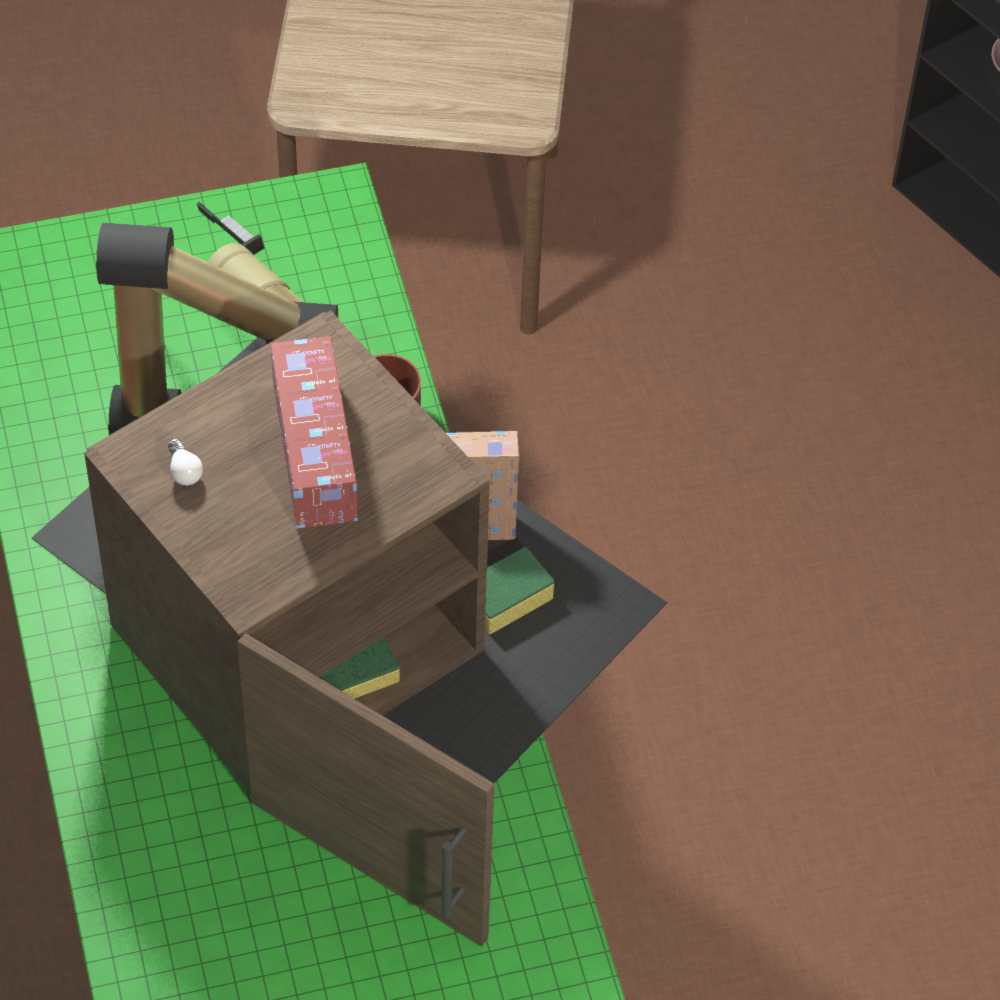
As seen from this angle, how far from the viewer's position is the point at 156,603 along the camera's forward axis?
136.91 inches

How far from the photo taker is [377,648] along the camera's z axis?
3631mm

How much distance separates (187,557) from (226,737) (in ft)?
0.96

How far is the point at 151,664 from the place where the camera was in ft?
11.93

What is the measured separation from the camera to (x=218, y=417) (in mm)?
3438

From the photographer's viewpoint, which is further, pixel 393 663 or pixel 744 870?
pixel 744 870

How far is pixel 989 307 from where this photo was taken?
4.90 meters

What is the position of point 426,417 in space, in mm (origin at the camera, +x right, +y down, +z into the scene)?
(-84, -95, 3444)

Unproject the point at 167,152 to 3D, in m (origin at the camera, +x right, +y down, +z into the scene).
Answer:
(-0.560, -0.585, 5.059)

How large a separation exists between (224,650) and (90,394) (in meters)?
0.68

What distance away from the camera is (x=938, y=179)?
5052mm

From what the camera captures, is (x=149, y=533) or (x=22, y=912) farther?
(x=22, y=912)

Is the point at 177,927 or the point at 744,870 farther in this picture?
the point at 744,870

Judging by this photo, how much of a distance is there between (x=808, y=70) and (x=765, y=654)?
3.947ft

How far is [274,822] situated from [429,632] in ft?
1.03

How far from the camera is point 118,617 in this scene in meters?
3.65

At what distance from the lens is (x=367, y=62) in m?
4.56
